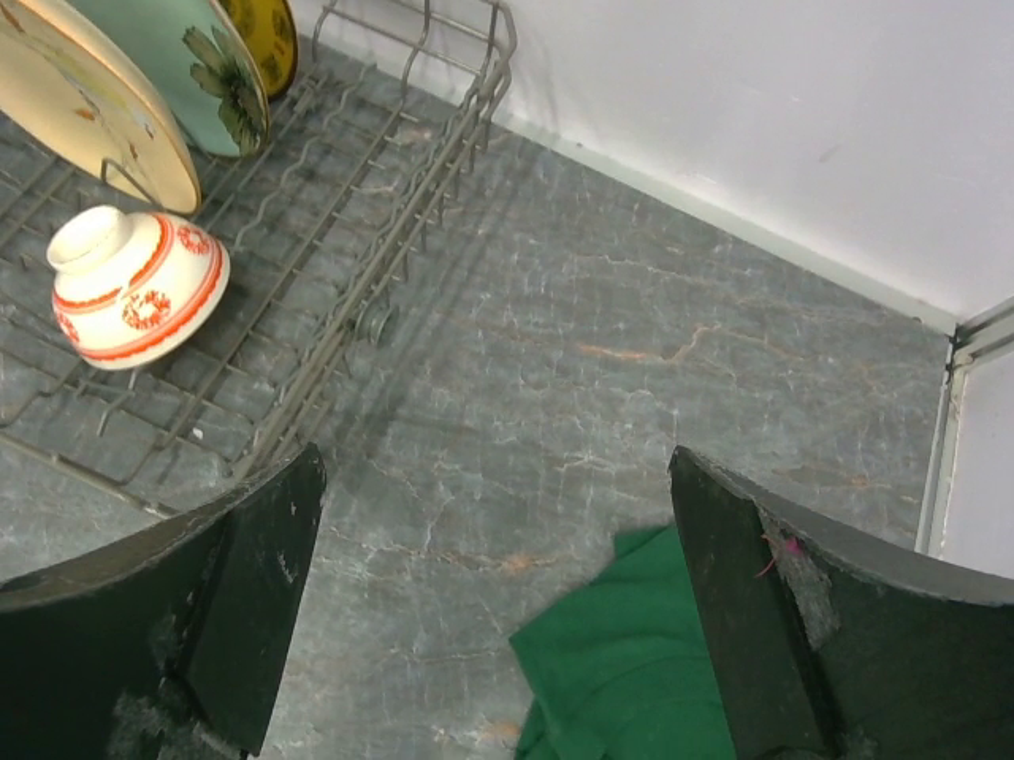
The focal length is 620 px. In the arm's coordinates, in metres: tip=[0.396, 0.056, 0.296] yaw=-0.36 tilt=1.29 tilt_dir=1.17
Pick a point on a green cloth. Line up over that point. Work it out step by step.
Green cloth: at (613, 661)
Spot straight below the gripper: (437, 588)
Offset right in the picture: about 0.108 m
Offset up in the picture: about -0.044 m
Picture right, in the arm's axes = (cos(yaw), sin(yaw)) = (cos(-0.36), sin(-0.36)) = (0.936, -0.352)
Picture up, in the arm's axes = (-sin(yaw), cos(yaw)) = (0.352, 0.936)
Move = offset right * picture right + offset up * picture up = 0.108 * (0.936, -0.352) + (-0.044) * (0.352, 0.936) = (0.086, -0.079) m
Goal = tip + move = (0.396, 0.056) + (0.086, -0.079) = (0.482, -0.023) m
Length of the move = sqrt(0.086^2 + (-0.079)^2) = 0.117 m
Lined up before moving (within 0.02 m)? 0.117 >= 0.02, so no
